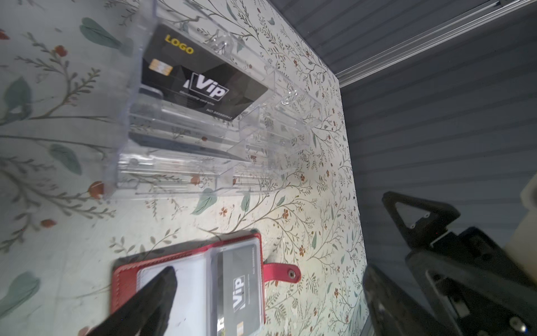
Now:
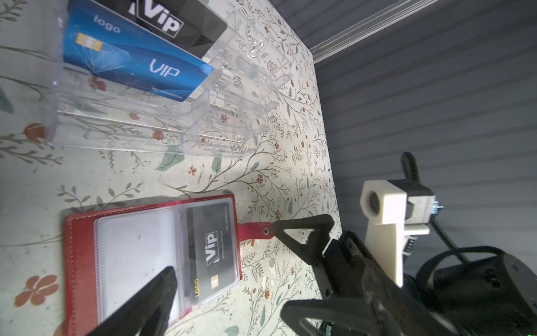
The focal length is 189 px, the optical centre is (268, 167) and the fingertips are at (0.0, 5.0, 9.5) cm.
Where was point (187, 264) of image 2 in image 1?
[216, 311]
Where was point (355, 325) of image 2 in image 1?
out of view
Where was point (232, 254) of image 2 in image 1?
[258, 298]
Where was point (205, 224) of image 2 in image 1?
[234, 268]
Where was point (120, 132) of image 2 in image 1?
[164, 181]
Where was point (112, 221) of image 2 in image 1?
[152, 271]
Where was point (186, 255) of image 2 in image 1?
[214, 302]
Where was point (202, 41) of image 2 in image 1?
[243, 101]
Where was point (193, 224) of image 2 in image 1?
[223, 269]
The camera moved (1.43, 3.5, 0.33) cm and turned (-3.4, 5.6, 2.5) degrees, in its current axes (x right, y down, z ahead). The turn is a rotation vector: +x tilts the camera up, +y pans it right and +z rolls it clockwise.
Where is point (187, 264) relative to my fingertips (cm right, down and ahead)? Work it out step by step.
In image 1: (216, 311)
Lens distortion: small
Corrected for the turn = (216, 311) rotated by (3.4, -5.6, -2.5) degrees = (204, 300)
Parallax in y = 300 − 264 = 36 px
Pixels from centre = 300 − 167 = 133 px
Depth = (focal length × move down − pixels from centre × move ahead) ÷ parallax = (189 × 3.5 − 133 × 0.33) ÷ 36 = (661.5 − 43.89) ÷ 36 = 617.61 ÷ 36 = 17.2 cm
Right of the camera ≈ -7.4 cm
Down from the camera ≈ 8.3 cm
From the fingertips = (right, down, depth) − fingertips = (-7.4, 8.3, 17.2) − (0.0, 5.0, 9.5) = (-7.4, 3.3, 7.7) cm
Between the fingers? no
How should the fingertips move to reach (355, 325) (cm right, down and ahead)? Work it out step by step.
In image 1: out of view, so can't triangulate
Estimated depth ≈ 12.0 cm
Right of the camera ≈ 5.5 cm
Down from the camera ≈ 9.4 cm
From the fingertips = (right, down, depth) − fingertips = (5.5, 9.4, 12.0) − (0.0, 5.0, 9.5) = (5.5, 4.4, 2.5) cm
Between the fingers? no
